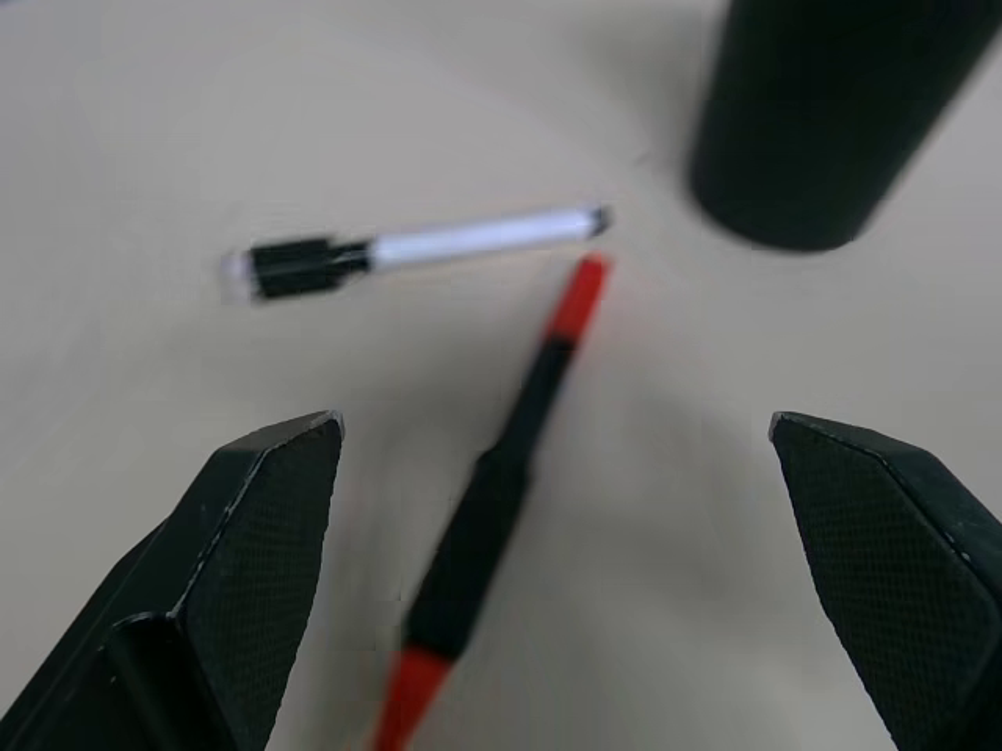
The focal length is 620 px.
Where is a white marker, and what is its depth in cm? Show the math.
Location: (315, 265)
Opposite edges: (222, 279), (609, 219)
Apparent span = sqrt((609 - 222)^2 + (279 - 219)^2) = 392 px
Real span: about 11.2 cm
Distance = focal length * real span / apparent span = 620 * 11.2 / 392 = 17.7 cm
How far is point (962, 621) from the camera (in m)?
0.060
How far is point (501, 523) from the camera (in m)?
0.130
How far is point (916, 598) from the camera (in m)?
0.066
